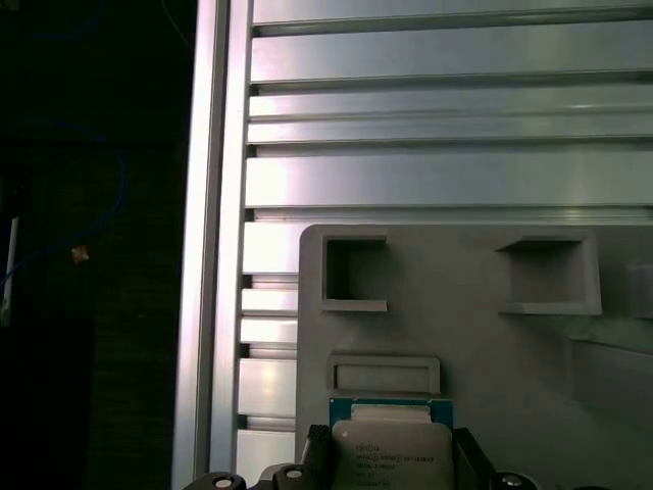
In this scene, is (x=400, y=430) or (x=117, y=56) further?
(x=117, y=56)

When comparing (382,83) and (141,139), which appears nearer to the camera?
(382,83)

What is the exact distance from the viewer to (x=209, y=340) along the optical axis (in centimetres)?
23.6

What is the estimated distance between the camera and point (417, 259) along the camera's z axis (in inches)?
8.72

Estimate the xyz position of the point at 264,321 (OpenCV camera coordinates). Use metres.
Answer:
(-0.036, 0.041, 0.232)

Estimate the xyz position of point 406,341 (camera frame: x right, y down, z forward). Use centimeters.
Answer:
(4.3, 4.9, 21.6)

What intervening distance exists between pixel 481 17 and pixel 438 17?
26mm

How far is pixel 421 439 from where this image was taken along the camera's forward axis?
123 mm

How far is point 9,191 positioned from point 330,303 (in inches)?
49.11

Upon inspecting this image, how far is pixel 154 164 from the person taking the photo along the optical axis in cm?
114.6

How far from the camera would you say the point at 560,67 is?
233 millimetres

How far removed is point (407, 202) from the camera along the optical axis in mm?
232

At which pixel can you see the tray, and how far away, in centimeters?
(480, 337), 21.3 centimeters

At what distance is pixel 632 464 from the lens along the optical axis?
19.9cm

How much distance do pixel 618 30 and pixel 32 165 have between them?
1.378 m

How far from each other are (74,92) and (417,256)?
134.9 centimetres

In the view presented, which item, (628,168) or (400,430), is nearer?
(400,430)

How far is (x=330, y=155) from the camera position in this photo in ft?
0.795
